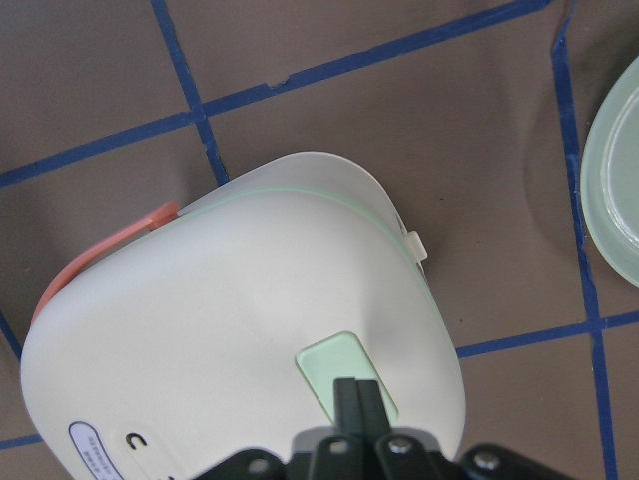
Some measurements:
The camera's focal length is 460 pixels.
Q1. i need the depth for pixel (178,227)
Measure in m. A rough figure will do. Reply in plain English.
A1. Its depth is about 0.19 meters.

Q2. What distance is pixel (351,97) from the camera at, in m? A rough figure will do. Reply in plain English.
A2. 0.32 meters, roughly.

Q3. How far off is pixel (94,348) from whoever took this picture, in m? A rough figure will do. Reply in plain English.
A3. Maybe 0.18 meters.

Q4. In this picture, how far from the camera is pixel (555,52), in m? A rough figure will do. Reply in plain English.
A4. 0.30 meters.

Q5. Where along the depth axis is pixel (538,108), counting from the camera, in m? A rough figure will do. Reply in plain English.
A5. I'd estimate 0.31 meters.

